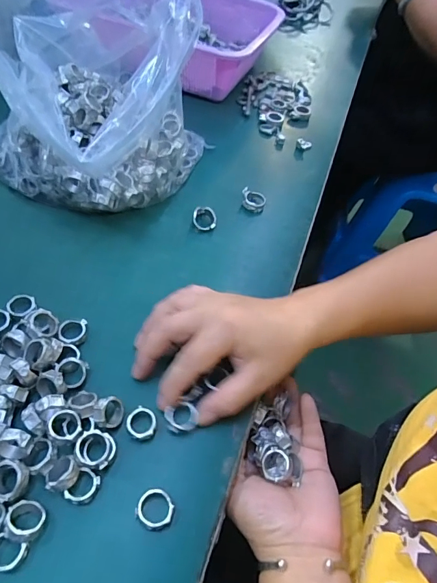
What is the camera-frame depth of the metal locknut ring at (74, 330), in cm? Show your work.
Edges: (57, 332), (86, 332)
Actual span across the line of sight ≈ 2.4 cm
Span in pixels = 86 - 57 = 29 px
Focal length ≈ 400 px
Distance = focal length · actual span / span in pixels = 400 · 2.4 / 29 = 33.1 cm
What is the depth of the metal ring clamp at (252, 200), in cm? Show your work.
Edges: (241, 192), (266, 203)
Actual span across the line of sight ≈ 3.0 cm
Span in pixels = √((266 - 241)² + (203 - 192)²) = 27 px
Distance = focal length · actual span / span in pixels = 400 · 3.0 / 27 = 44.4 cm
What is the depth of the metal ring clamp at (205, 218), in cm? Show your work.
Edges: (204, 206), (204, 232)
Actual span across the line of sight ≈ 2.7 cm
Span in pixels = 232 - 206 = 26 px
Distance = focal length · actual span / span in pixels = 400 · 2.7 / 26 = 41.5 cm
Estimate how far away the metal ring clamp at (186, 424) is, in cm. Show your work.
Edges: (164, 416), (198, 416)
Actual span across the line of sight ≈ 2.5 cm
Span in pixels = 198 - 164 = 34 px
Distance = focal length · actual span / span in pixels = 400 · 2.5 / 34 = 29.4 cm
